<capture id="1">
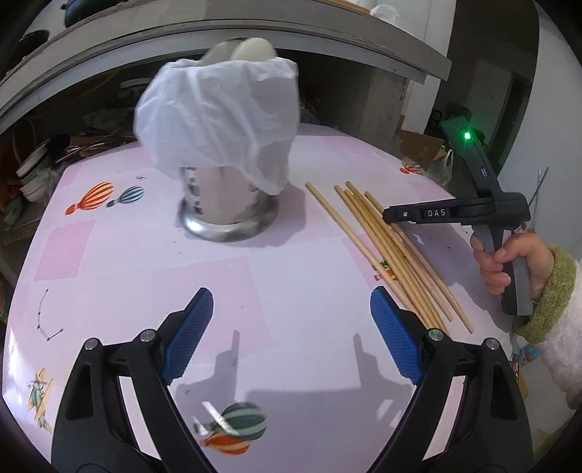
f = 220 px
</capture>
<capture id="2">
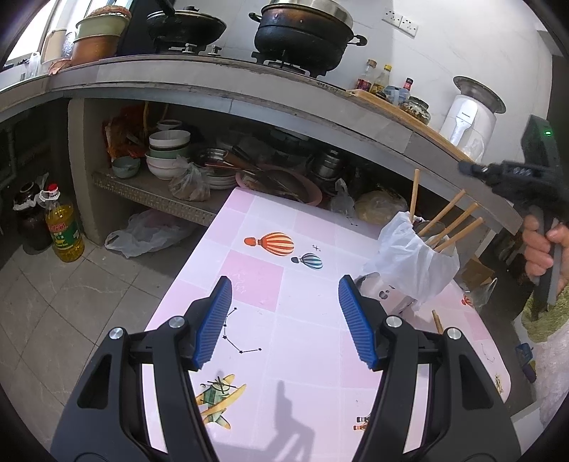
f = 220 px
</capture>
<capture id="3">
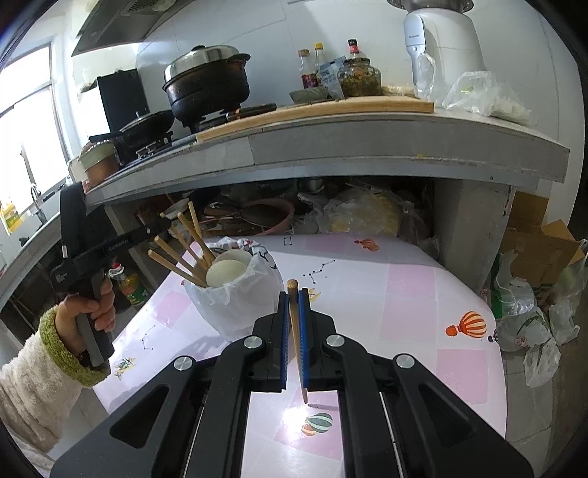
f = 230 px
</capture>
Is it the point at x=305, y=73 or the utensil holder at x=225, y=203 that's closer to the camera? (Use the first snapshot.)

the utensil holder at x=225, y=203

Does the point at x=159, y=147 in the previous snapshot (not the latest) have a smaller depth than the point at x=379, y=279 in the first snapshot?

no

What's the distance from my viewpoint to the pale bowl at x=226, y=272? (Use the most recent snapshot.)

~25.9 cm

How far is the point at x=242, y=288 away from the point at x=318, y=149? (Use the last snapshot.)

~23.5 cm

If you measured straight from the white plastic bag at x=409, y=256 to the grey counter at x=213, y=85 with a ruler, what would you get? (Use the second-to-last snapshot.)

~44.7 cm

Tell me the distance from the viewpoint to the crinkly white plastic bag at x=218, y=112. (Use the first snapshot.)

~12.7 cm

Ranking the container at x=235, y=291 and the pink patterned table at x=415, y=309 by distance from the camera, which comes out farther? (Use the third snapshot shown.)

the pink patterned table

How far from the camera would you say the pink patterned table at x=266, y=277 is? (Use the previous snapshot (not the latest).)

~34.2 cm

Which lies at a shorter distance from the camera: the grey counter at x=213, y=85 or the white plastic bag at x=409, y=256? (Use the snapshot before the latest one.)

the white plastic bag

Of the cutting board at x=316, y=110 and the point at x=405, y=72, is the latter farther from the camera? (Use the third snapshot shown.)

yes

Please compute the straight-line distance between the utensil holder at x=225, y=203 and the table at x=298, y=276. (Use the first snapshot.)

~9.6 cm

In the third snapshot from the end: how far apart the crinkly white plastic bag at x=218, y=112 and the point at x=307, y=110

~57.5 cm

